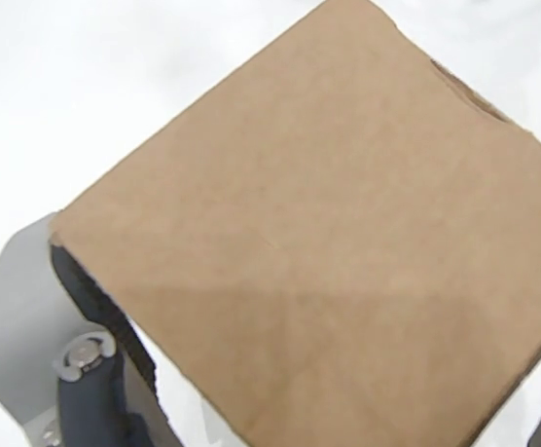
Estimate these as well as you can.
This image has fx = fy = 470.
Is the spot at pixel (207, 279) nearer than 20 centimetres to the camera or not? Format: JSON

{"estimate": true}

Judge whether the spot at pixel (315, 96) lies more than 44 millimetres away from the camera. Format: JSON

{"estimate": true}

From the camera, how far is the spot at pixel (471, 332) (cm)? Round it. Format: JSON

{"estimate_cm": 8}

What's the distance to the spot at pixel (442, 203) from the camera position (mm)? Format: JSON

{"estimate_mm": 85}

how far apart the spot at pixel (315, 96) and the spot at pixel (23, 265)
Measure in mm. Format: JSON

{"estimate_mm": 64}

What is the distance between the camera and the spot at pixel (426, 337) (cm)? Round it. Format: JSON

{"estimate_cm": 8}

